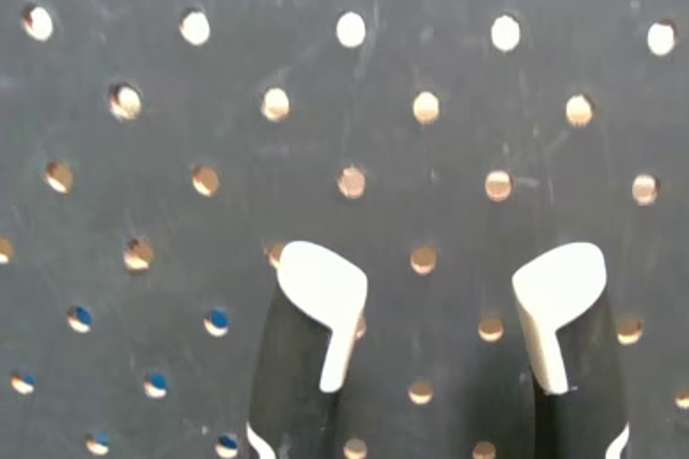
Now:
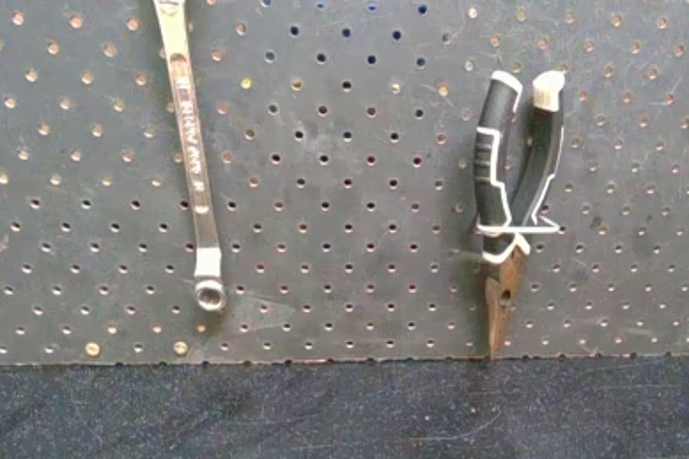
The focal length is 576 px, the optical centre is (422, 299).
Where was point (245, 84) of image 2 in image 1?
out of view
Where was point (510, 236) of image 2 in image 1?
out of view
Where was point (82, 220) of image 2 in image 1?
out of view
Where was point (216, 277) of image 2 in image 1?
out of view
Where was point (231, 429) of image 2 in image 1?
out of view
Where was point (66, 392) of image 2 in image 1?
out of view
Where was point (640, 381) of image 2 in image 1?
out of view
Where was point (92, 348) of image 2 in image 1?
out of view
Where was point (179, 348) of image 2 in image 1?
out of view
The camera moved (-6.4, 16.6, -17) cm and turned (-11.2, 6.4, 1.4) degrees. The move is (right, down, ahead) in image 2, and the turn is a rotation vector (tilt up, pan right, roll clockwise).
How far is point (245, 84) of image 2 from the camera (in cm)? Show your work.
In image 1: out of view, so can't triangulate
Depth by eye ≈ 29.3 cm
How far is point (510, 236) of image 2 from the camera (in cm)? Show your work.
In image 1: out of view, so can't triangulate
Depth by eye ≈ 30.9 cm
